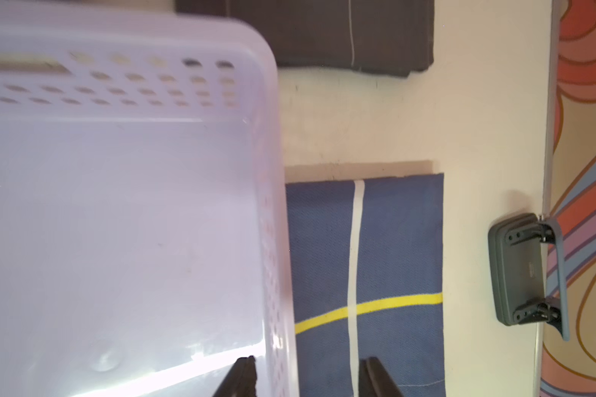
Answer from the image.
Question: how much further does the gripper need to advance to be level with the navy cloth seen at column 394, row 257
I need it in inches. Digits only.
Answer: 4.7

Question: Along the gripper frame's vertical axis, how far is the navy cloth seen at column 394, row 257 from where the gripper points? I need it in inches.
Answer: down: 1.1

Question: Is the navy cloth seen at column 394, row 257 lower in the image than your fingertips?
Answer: no

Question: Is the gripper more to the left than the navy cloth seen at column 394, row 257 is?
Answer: yes

